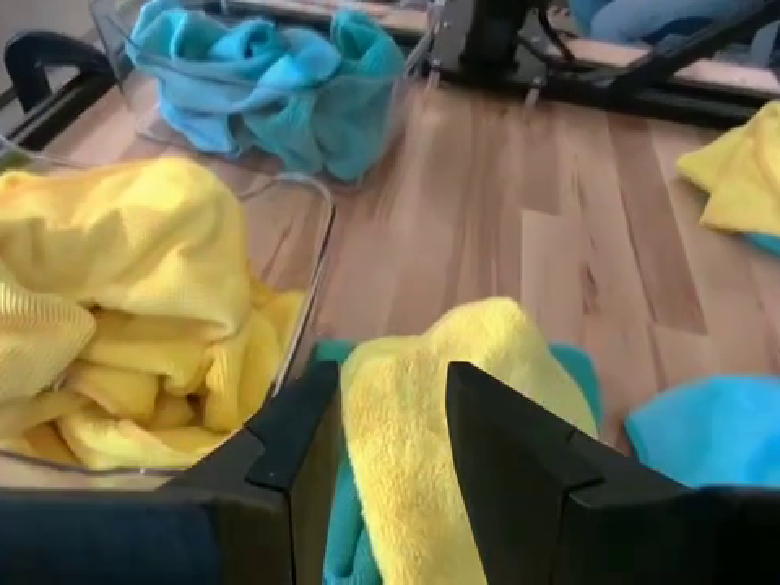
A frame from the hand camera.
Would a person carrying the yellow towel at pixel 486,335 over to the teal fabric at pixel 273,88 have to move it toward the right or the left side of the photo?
left
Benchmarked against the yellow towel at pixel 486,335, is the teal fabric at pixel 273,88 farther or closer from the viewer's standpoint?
farther
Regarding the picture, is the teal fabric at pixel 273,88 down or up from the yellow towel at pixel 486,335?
up
